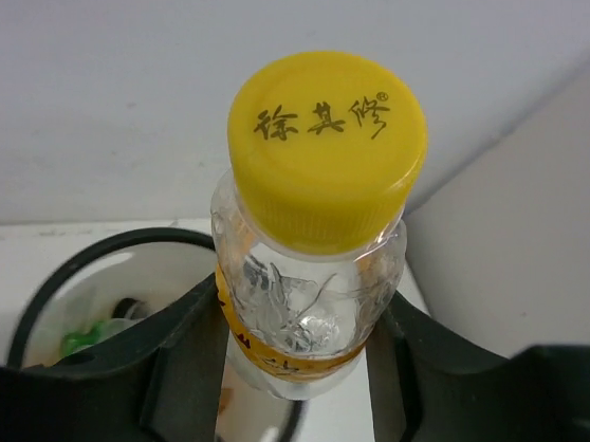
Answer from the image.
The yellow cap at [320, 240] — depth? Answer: 72 mm
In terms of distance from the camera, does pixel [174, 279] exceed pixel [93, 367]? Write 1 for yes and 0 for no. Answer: 1
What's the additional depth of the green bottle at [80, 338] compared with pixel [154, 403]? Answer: 283 mm
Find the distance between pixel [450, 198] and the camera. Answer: 814 mm
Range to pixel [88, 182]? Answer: 476 mm
